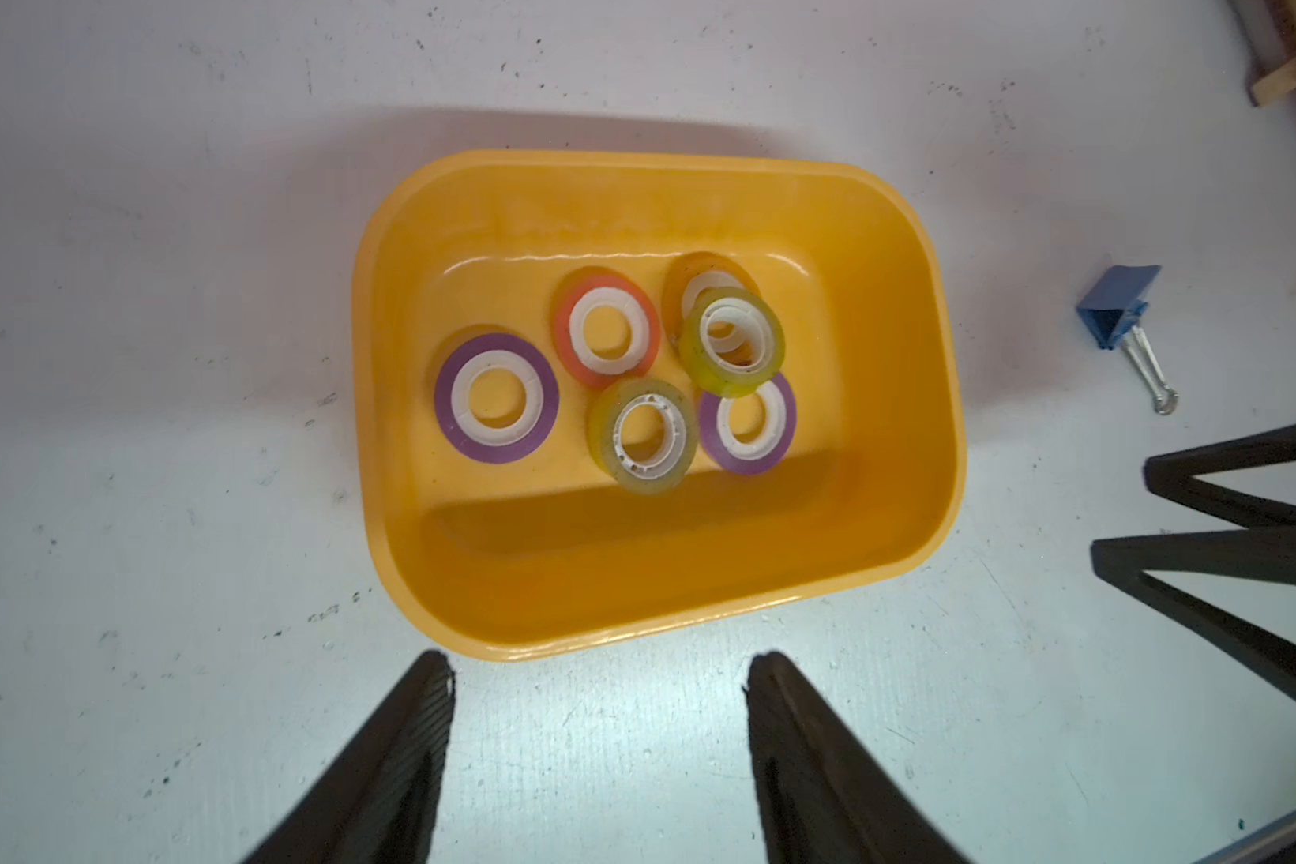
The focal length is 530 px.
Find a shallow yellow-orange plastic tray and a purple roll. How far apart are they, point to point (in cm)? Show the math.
Shallow yellow-orange plastic tray: pixel (529, 562), depth ≈ 23.7 cm
Purple roll: pixel (493, 352), depth ≈ 24.2 cm
Gap in the image plane ≈ 9.0 cm
Depth gap = 24.2 − 23.7 = 0.5 cm
Total distance = √(gap in the image plane² + depth gap²) = √(9.0² + 0.5²) = 9.0 cm
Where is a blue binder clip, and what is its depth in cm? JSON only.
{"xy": [1113, 306], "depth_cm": 33.8}
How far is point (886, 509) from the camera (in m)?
0.25
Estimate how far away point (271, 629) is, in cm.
21.0
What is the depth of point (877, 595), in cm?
28.8
